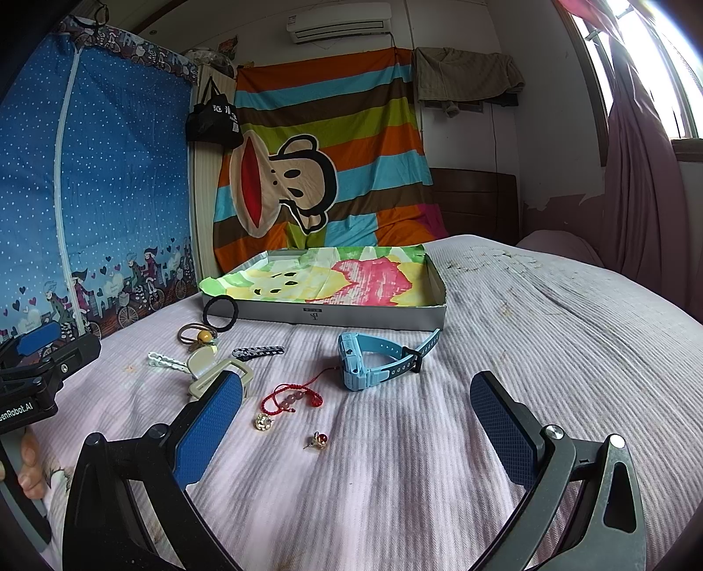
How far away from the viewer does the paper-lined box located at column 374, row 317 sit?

0.32 m

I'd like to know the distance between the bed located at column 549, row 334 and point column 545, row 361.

0.05 m

